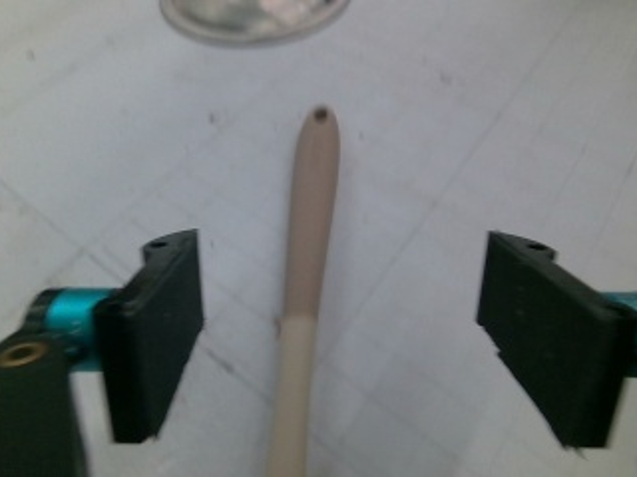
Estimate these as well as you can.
Q1. Estimate the true distance between the spot at pixel column 381, row 169 and the spot at pixel column 130, row 432. Use inches.
A1. 7.4

Q2. distance camera the spot at pixel column 130, row 432
Use inches.
A2. 2.7

Q3. Would you say the spot at pixel column 510, row 424 sits under 13 inches away from the camera? True or false?
A3. True.

Q4. How far from the camera would you say the spot at pixel column 381, row 169 is in inches?
A4. 9.2

Q5. In this picture, how far from the camera is the spot at pixel column 315, row 187 in inches?
A5. 8.3

Q6. Figure out whether the spot at pixel column 454, row 297 or the spot at pixel column 56, row 161 is nearer the camera.
A6. spot at pixel column 454, row 297

Q7. Guess how far the spot at pixel column 34, row 243 is from the lens. Use inches.
A7. 8.1

